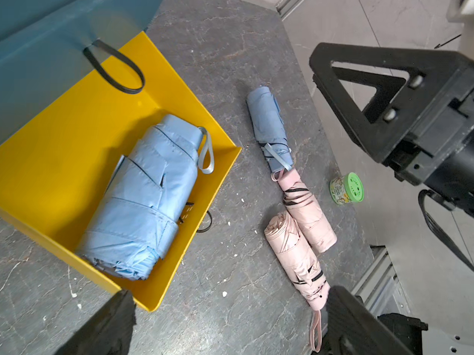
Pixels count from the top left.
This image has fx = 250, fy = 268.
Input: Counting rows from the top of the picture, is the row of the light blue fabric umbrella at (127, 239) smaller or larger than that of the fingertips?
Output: The row number is smaller for the light blue fabric umbrella at (127, 239).
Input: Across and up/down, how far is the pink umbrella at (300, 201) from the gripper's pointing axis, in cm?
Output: The alignment correction needed for the pink umbrella at (300, 201) in the gripper's frame is 13.8 centimeters right and 20.1 centimeters down.
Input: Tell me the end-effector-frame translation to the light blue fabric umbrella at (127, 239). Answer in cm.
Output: It's 8.5 centimeters left, 5.9 centimeters down and 9.7 centimeters forward in the gripper's frame.
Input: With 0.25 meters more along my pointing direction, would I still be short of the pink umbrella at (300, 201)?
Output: Yes.
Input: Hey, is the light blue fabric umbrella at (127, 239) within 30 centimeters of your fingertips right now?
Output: Yes.
